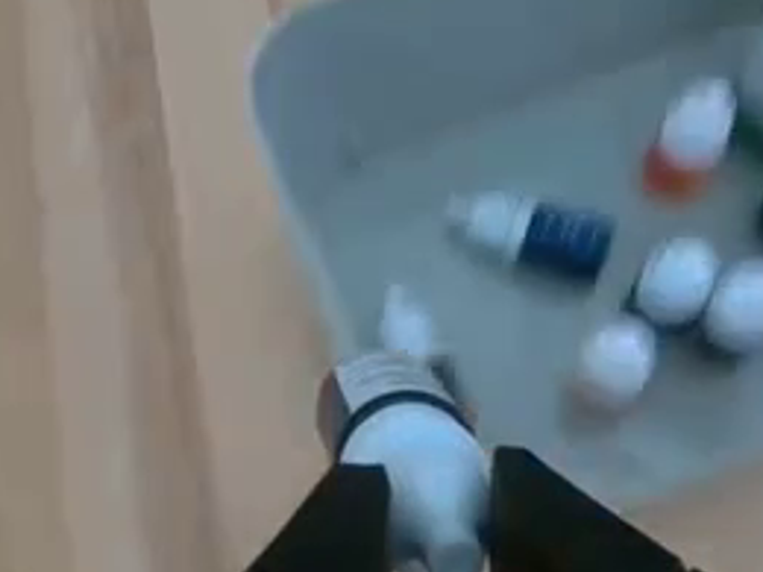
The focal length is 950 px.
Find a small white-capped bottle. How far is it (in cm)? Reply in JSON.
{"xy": [673, 288], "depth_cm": 25.3}
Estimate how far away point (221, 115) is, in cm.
31.8
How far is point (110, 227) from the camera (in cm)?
31.0
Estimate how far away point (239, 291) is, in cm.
29.7
